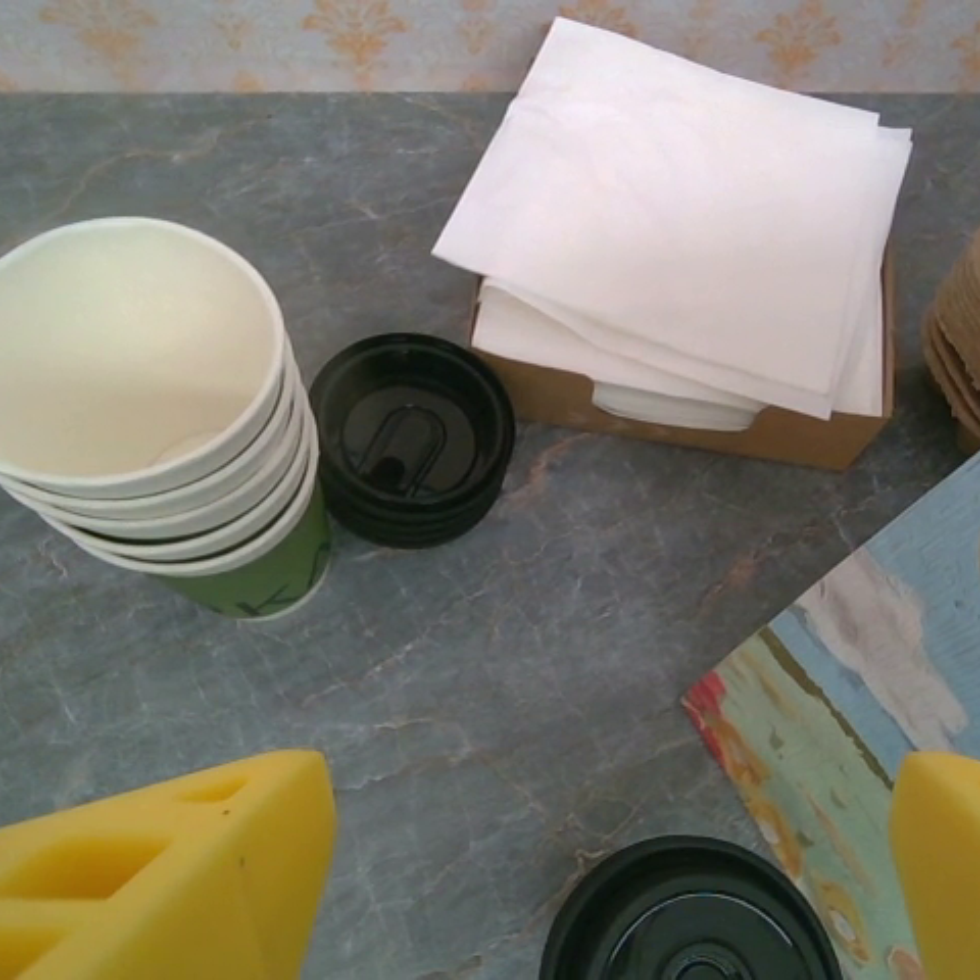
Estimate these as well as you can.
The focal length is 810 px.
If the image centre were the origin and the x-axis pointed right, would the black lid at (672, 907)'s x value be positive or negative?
Positive
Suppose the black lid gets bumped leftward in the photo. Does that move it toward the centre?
Yes
